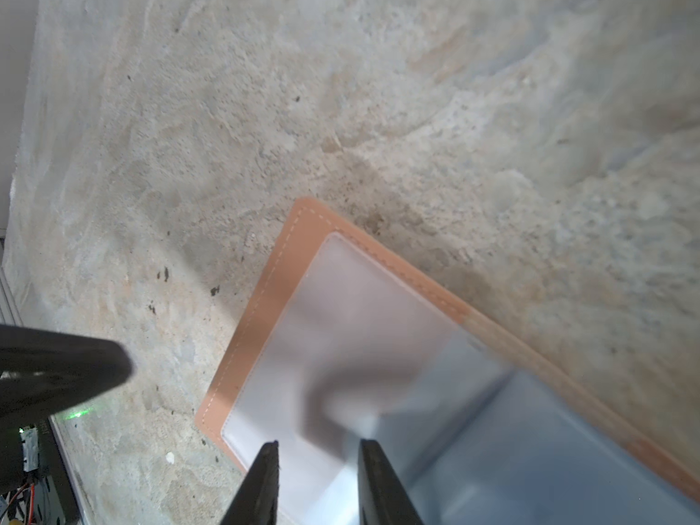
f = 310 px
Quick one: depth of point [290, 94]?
Approx. 5.3 inches.

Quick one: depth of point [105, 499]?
Approx. 8.2 inches.

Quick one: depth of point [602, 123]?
Approx. 3.3 inches.

